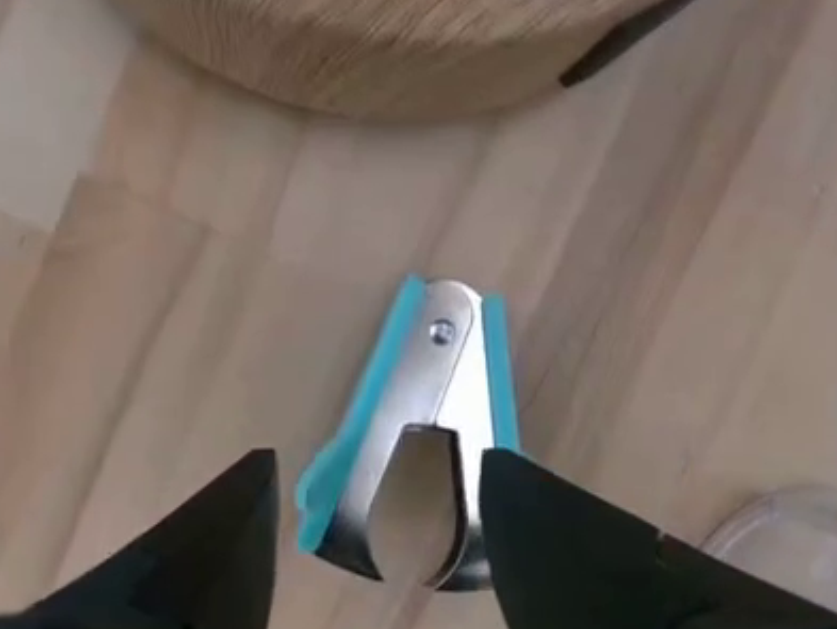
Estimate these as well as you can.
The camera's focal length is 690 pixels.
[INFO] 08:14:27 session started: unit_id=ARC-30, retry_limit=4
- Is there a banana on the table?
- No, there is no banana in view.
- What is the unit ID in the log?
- ARC-30
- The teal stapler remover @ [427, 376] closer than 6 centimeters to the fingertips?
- Yes.
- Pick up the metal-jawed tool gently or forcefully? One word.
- Gently
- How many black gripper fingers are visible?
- Two fingers
